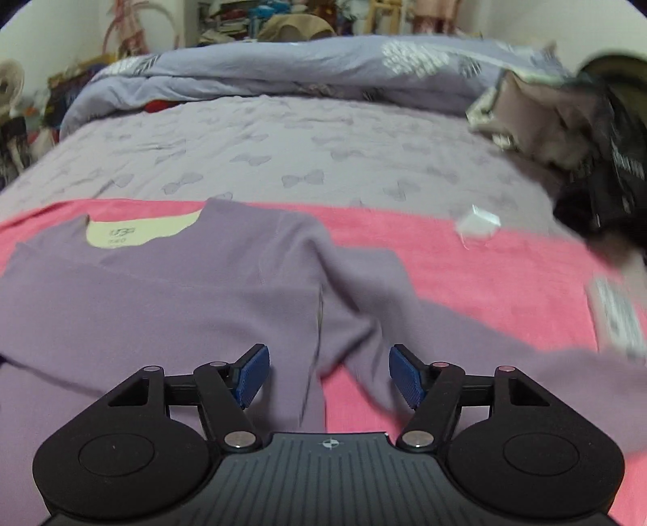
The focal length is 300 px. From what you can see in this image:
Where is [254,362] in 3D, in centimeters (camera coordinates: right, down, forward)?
(-3.1, 3.3, 11.7)

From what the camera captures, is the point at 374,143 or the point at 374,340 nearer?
the point at 374,340

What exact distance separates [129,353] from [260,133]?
43.8 cm

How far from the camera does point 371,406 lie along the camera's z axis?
169mm

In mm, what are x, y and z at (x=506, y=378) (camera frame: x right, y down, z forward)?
(57, 31, 83)

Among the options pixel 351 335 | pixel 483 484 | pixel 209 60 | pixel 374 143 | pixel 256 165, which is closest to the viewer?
pixel 483 484

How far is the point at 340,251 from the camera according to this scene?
21.1 cm

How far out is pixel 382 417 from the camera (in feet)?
0.54

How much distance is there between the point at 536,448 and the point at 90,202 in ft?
1.54

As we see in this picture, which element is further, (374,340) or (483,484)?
(374,340)

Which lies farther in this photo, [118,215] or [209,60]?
[209,60]

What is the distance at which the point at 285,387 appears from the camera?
160mm

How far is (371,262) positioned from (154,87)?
2.724ft

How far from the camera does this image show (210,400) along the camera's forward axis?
0.07 m

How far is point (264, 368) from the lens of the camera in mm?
130

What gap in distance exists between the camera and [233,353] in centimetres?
16.9

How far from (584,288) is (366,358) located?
0.28 meters

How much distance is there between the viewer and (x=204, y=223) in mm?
270

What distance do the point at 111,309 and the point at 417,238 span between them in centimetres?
28.2

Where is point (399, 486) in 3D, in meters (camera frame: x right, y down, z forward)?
(0.012, 0.035, 0.042)

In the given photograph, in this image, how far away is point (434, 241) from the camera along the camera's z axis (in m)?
0.29

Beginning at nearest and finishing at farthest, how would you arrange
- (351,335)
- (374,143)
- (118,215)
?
(351,335) → (118,215) → (374,143)

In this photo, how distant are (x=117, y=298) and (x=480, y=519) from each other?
0.807ft
